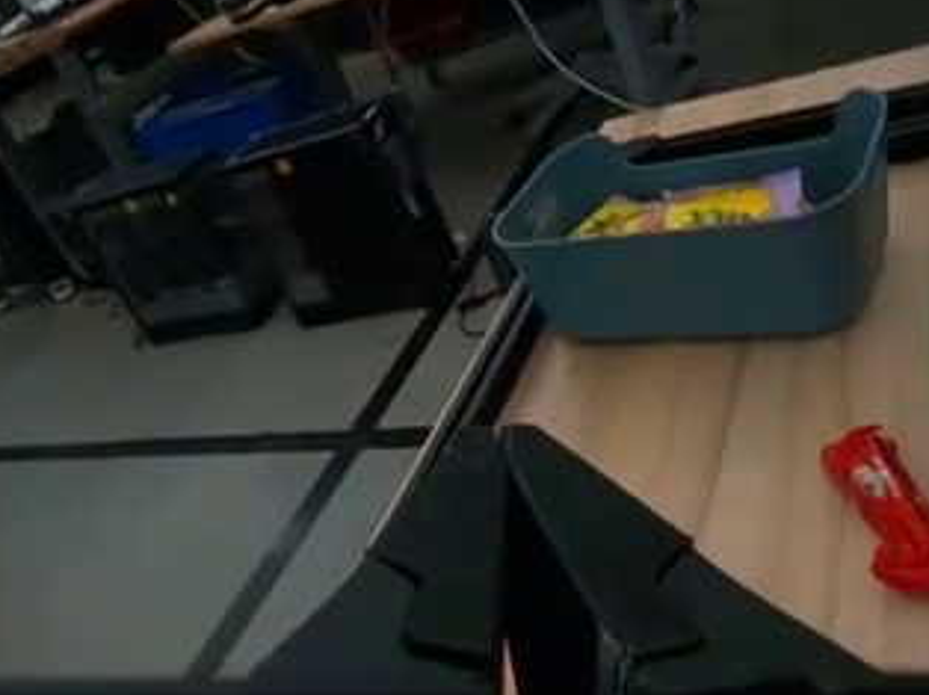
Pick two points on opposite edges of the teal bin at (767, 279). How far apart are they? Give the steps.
Real size ≈ 19.2 cm
Edge pixels: (515, 265), (886, 204)
Size in the image = sqrt((886 - 515)^2 + (265 - 204)^2) = 376 px
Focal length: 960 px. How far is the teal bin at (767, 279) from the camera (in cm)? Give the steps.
Depth = focal length * real size / size in the image = 960 * 19.2 / 376 = 49.0 cm
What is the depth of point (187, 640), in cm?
180.5
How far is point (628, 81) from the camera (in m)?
2.887
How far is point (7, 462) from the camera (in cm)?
281.8
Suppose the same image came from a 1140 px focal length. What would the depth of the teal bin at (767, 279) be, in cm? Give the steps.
Depth = focal length * real size / size in the image = 1140 * 19.2 / 376 = 58.2 cm
